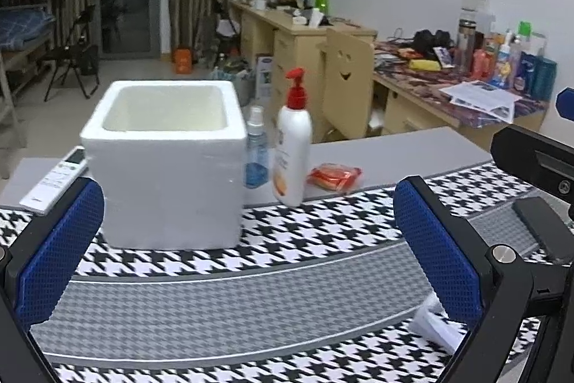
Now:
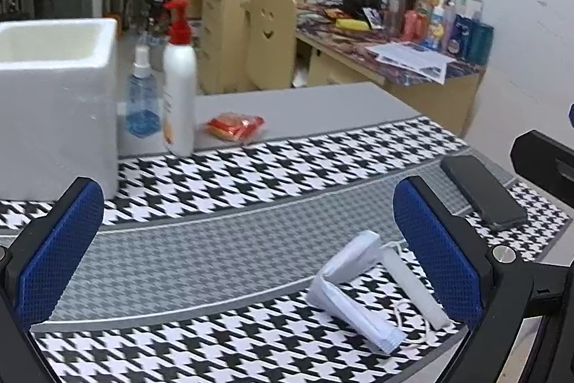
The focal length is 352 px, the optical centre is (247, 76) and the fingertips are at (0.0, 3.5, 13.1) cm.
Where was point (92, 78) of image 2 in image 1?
[232, 148]
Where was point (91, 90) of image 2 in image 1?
[231, 158]
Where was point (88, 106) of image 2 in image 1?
[227, 171]
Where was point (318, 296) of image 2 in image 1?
[419, 325]
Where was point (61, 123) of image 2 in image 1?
[198, 185]
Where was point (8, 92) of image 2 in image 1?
[147, 158]
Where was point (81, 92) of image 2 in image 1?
[223, 159]
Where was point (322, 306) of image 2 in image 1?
[420, 333]
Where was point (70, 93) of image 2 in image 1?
[211, 161]
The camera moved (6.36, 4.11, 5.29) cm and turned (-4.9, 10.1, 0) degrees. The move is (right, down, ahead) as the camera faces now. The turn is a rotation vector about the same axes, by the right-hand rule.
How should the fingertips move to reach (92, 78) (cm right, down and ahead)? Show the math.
In image 1: (232, 148)
Lens distortion: too large to triangulate
Depth by eye ≈ 29.5 cm
Right of the camera ≈ -14.0 cm
Down from the camera ≈ 0.2 cm
From the fingertips = (right, down, depth) − fingertips = (-14.0, 0.2, 29.5) − (0.0, 3.5, 13.1) = (-14.0, -3.3, 16.4) cm
If I closed now, would that point be between the fingertips? no
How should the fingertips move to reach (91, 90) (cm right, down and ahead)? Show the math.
In image 1: (231, 158)
Lens distortion: too large to triangulate
Depth by eye ≈ 29.9 cm
Right of the camera ≈ -14.3 cm
Down from the camera ≈ 1.3 cm
From the fingertips = (right, down, depth) − fingertips = (-14.3, 1.3, 29.9) − (0.0, 3.5, 13.1) = (-14.3, -2.2, 16.8) cm
If I closed now, would that point be between the fingertips? no
